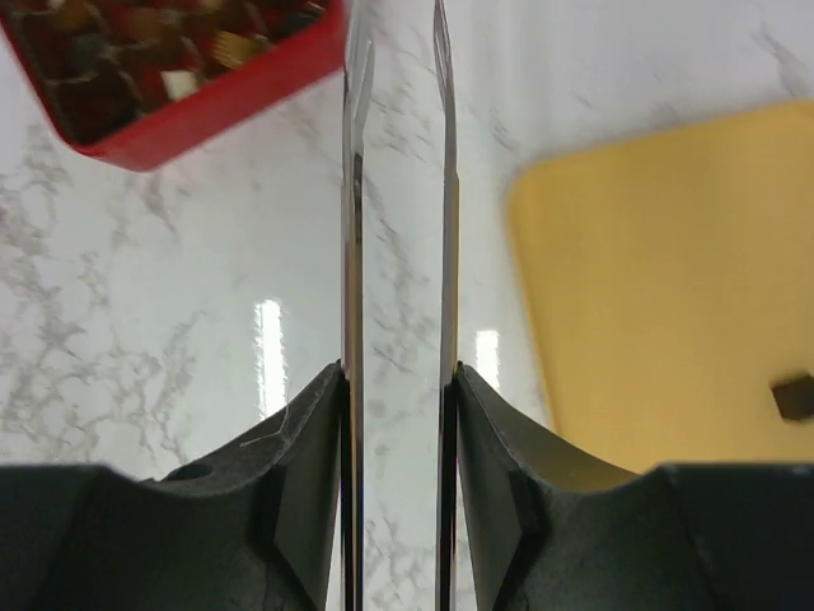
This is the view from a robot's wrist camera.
**Question:** Which vertical edge of the frame is not the closest one to the yellow tray at (665, 245), right or left?
**Answer:** Left.

**Question:** For someone facing the lens head-on, which arm, right or left, could reach the yellow tray at (665, 245) without crossing their body?
**Answer:** Left.

